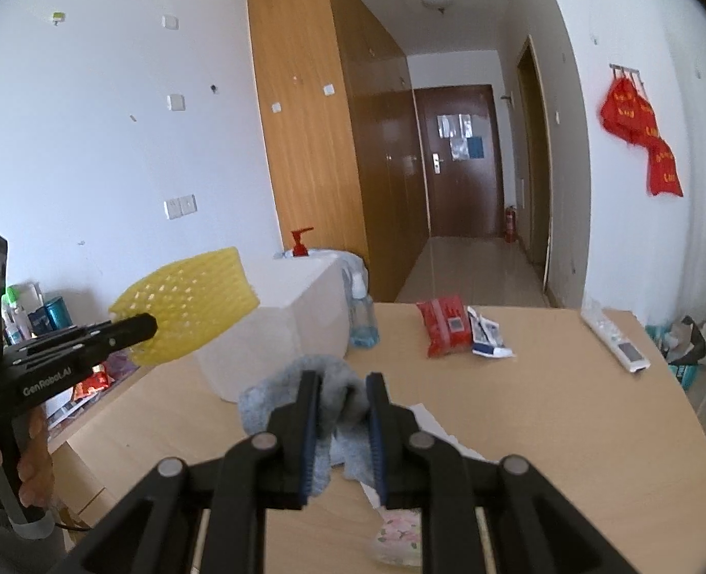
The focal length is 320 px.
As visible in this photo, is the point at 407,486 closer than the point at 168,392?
Yes

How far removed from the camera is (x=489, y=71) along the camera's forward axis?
2.961 metres

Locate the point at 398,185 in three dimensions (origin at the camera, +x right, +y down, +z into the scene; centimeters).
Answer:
(38.4, -85.4, 253.4)

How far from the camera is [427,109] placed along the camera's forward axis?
3454 millimetres

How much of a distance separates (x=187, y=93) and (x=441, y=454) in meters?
1.712

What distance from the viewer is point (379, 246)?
2042mm

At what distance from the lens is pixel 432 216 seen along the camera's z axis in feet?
13.092

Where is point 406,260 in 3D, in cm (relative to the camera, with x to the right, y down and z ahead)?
(47.8, -23.9, 277.7)

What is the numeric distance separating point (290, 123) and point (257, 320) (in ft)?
5.625

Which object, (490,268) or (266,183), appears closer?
(266,183)

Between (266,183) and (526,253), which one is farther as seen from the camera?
(526,253)

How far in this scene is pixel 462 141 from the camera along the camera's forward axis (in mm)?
3477

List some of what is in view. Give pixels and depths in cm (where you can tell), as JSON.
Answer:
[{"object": "grey cloth", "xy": [289, 392]}, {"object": "red packet", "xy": [443, 325], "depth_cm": 47.2}, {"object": "flowered tissue pack", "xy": [399, 541], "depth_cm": 18.4}, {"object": "white remote", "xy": [617, 336]}, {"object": "blue bottle", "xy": [363, 320], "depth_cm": 50.5}]

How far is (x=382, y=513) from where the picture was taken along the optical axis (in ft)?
0.763

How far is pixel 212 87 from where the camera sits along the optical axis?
1.315 meters

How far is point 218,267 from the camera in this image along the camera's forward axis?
21.7cm

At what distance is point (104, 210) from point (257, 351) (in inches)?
41.56

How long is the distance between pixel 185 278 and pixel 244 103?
72.11 inches
